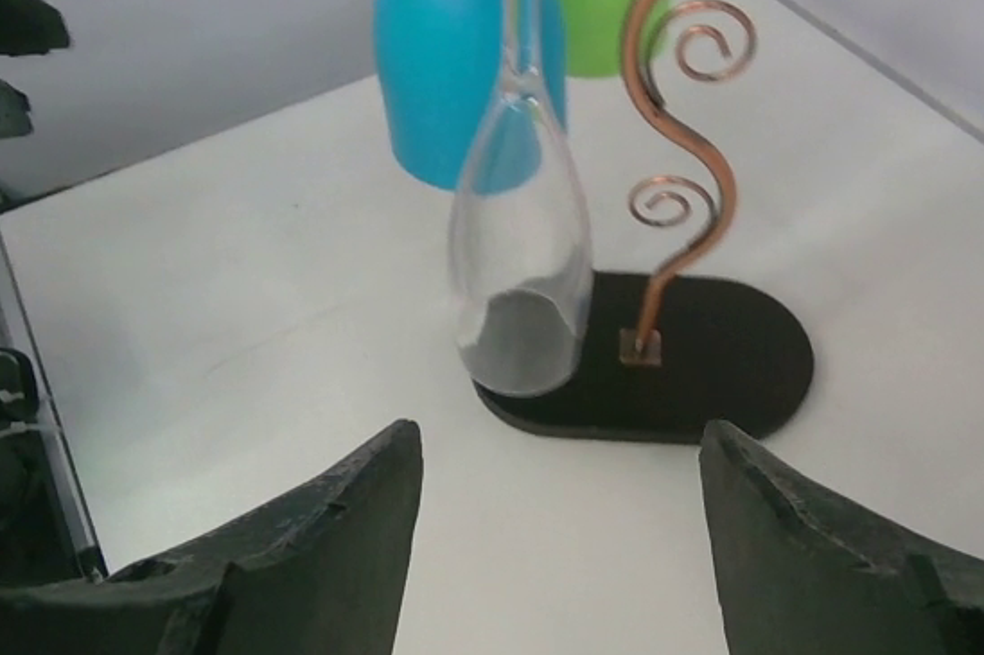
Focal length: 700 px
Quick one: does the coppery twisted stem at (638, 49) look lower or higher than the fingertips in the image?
The coppery twisted stem at (638, 49) is higher in the image.
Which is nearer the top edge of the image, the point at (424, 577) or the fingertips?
The fingertips are closer to the top edge than the point at (424, 577).
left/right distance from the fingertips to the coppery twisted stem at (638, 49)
The lateral shift required before the jaws line up with the coppery twisted stem at (638, 49) is 3.0 cm to the right.
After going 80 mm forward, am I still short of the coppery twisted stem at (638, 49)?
Yep.
